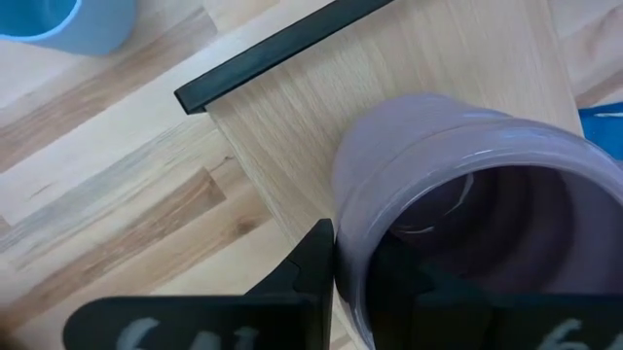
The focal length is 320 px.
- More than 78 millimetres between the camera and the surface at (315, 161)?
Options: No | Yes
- Yes
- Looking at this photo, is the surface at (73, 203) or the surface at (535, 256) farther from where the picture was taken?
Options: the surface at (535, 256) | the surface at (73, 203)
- the surface at (73, 203)
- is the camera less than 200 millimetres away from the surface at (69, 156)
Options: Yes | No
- No
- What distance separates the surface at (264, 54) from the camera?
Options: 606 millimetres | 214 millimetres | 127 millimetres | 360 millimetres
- 127 millimetres
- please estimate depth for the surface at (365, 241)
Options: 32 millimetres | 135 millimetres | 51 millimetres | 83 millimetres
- 83 millimetres
